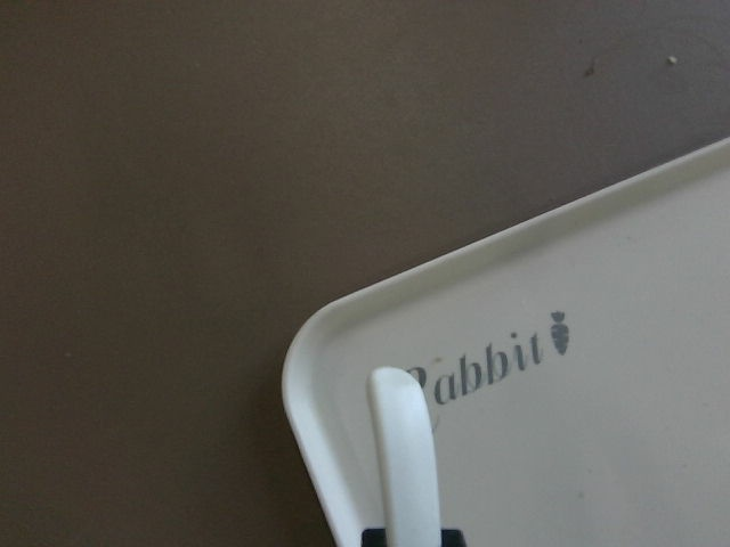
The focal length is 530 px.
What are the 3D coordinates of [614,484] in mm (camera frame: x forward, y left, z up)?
(200, -94, -81)

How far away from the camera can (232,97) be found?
24.9cm

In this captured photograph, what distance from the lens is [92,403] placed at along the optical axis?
0.222 m

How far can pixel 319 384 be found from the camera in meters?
0.213

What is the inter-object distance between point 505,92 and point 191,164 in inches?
5.83

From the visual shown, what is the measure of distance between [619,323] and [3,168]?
28.5 centimetres

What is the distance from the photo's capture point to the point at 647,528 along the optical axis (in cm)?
19.6

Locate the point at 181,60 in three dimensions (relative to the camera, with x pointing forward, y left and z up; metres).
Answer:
(0.256, 0.089, 0.102)

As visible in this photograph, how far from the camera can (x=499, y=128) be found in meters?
0.237

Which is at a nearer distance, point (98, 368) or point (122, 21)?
point (98, 368)

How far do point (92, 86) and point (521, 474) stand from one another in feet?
0.858

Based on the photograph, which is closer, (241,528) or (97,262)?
(241,528)

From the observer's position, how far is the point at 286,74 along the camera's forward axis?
0.821ft

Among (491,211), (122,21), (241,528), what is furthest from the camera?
(122,21)

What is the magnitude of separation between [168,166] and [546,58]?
0.596ft

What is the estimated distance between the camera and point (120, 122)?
0.821 ft

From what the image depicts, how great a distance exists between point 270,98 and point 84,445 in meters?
0.172

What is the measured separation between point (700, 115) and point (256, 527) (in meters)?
0.256

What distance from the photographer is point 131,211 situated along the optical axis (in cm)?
24.0

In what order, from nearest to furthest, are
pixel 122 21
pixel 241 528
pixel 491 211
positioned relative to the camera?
pixel 241 528 < pixel 491 211 < pixel 122 21

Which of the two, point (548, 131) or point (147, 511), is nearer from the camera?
point (147, 511)

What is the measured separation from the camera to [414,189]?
0.233 meters

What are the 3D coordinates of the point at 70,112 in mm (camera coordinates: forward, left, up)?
(253, 143, 77)
